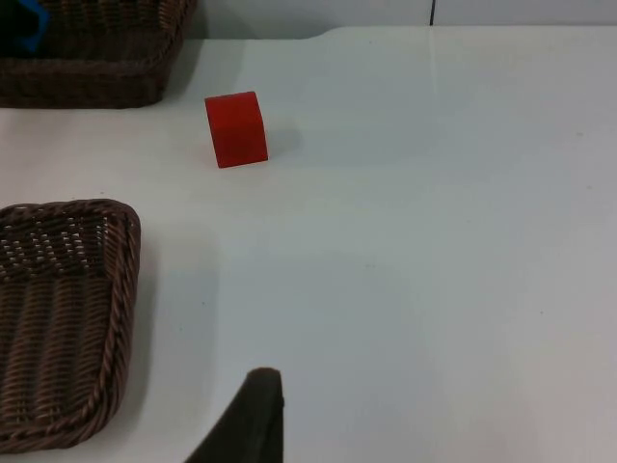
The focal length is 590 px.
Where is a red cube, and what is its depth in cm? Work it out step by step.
Position in the image: (234, 115)
Opposite edges: (230, 95), (243, 164)
Apparent span = √((243 - 230)² + (164 - 95)²) = 70 px
True span ≈ 6.5 cm
Depth = focal length · true span / apparent span = 590 · 6.5 / 70 = 54.8 cm
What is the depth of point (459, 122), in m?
0.596
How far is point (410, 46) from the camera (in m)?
0.688
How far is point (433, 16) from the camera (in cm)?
71.7
